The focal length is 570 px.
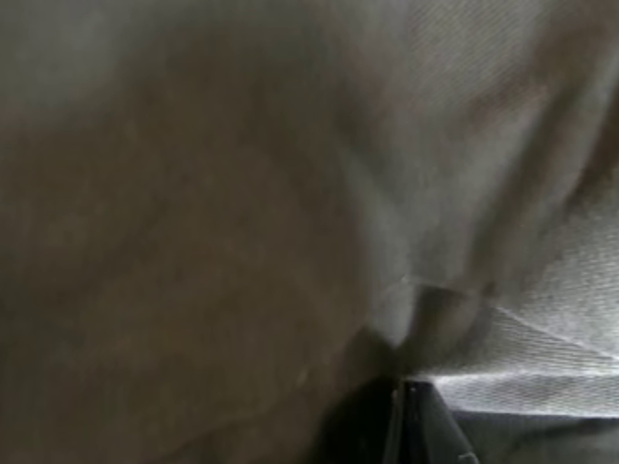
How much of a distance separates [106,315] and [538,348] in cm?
7.3

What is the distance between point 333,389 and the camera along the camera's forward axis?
0.331 ft

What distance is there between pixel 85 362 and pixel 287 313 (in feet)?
0.116

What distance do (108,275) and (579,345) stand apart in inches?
3.16

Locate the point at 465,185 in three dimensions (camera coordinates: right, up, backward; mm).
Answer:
(26, 8, -93)

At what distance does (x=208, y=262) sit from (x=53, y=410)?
3.8 cm

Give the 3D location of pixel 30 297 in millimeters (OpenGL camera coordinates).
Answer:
(-45, -11, -103)

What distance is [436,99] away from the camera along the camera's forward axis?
9.0 cm

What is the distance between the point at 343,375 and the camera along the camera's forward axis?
101 millimetres

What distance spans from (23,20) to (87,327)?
50mm

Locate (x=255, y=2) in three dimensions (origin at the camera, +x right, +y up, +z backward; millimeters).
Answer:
(-8, 36, -90)

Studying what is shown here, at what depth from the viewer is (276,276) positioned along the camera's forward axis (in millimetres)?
98

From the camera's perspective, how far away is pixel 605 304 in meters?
0.088

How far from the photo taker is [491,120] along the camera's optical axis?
0.089m

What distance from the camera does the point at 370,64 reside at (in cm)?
9.0

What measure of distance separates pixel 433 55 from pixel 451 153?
0.016 meters

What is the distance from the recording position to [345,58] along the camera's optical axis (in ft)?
0.297

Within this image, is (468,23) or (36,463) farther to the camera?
(36,463)

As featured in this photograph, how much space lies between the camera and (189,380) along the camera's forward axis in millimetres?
103
